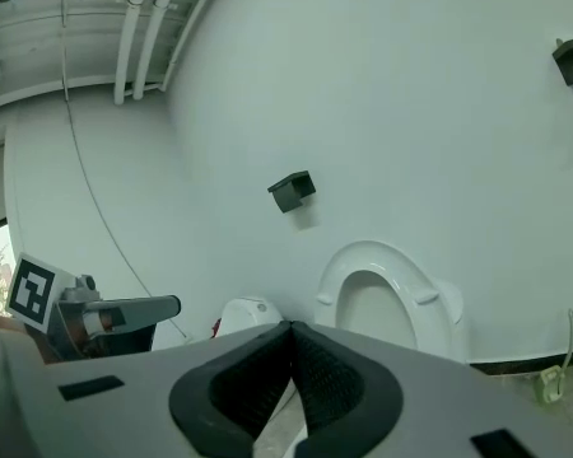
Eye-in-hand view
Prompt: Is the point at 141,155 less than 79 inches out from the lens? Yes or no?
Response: Yes.

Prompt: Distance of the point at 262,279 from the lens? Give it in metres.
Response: Somewhere near 1.296 metres.

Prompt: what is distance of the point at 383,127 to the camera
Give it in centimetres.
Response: Estimated at 56.1 centimetres.

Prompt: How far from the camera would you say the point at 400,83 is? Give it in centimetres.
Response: 47.1 centimetres from the camera.

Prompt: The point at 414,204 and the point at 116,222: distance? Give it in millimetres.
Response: roughly 1847 millimetres

